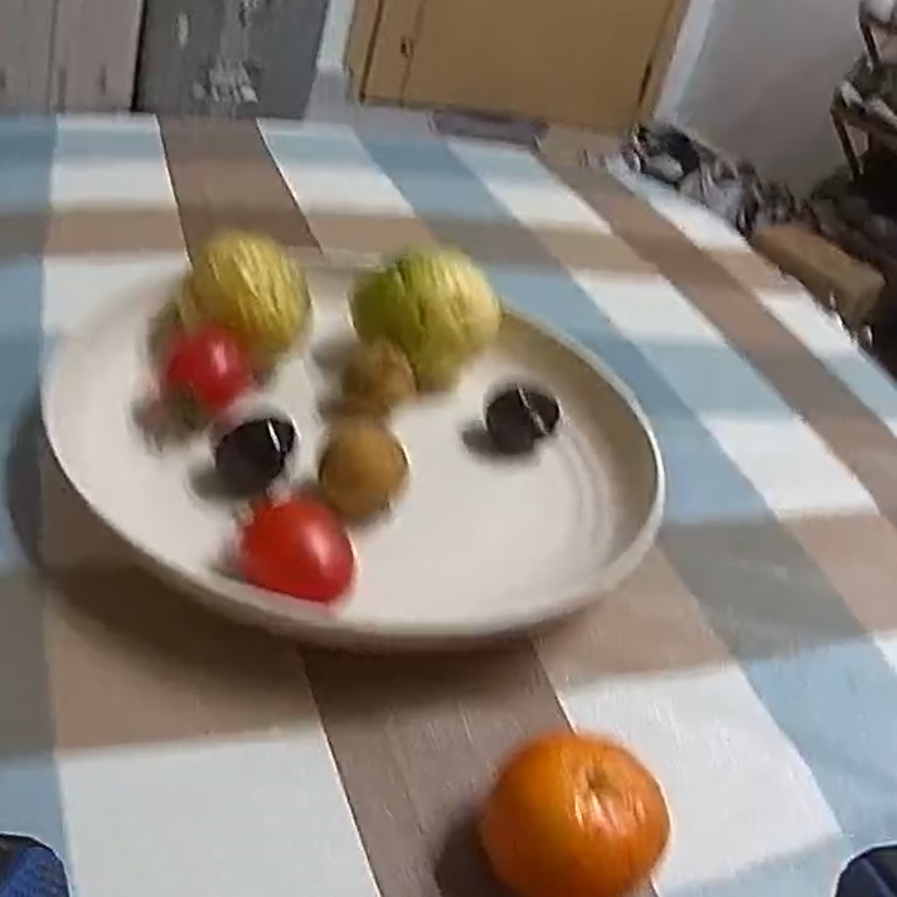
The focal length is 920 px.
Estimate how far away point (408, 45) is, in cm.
211.8
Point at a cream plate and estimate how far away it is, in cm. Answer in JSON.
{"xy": [483, 549], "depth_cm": 28.5}
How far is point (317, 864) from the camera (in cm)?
19.8
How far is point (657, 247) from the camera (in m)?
0.534
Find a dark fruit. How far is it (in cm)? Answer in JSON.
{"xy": [250, 453], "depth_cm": 26.5}
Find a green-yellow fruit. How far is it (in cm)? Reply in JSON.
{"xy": [434, 305], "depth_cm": 31.2}
